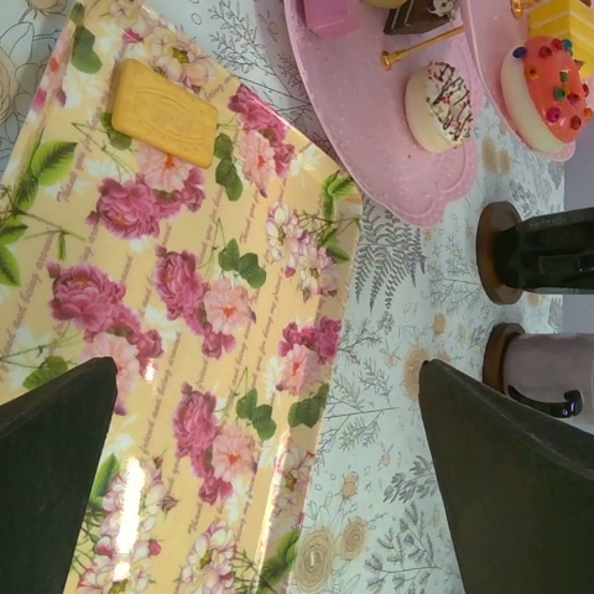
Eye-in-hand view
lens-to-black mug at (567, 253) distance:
472 mm
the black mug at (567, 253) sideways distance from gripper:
right: 262 mm
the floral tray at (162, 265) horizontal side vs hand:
left
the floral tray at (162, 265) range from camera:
262 mm
